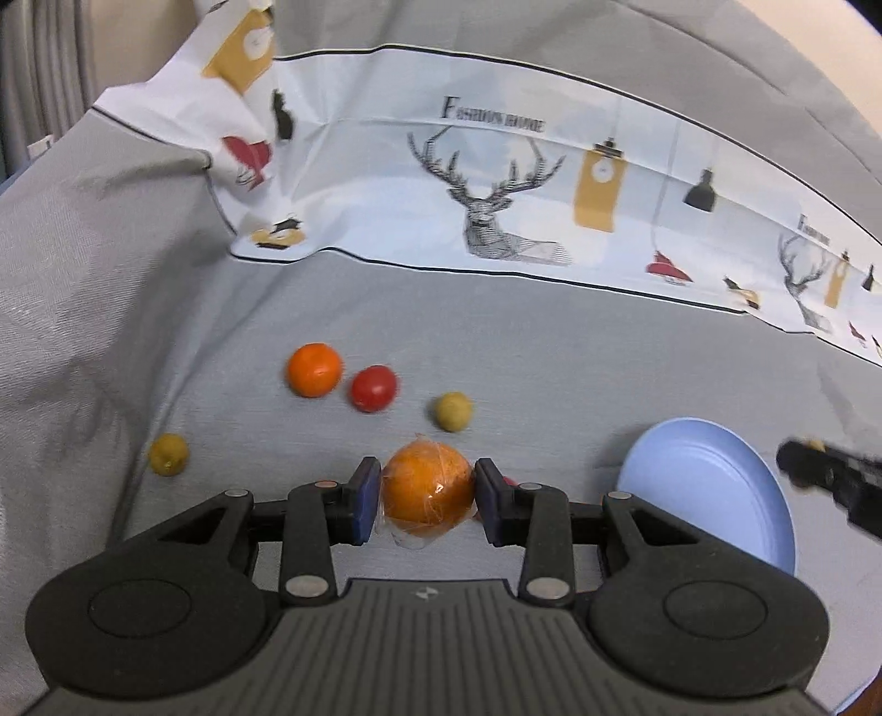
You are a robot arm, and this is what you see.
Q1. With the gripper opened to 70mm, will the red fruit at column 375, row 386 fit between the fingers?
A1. yes

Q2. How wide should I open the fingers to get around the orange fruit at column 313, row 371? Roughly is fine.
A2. about 40mm

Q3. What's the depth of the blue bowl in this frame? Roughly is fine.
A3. about 284mm

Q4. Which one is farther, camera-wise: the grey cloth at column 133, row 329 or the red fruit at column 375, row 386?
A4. the red fruit

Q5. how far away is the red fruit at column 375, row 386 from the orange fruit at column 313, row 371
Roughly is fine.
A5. about 43mm

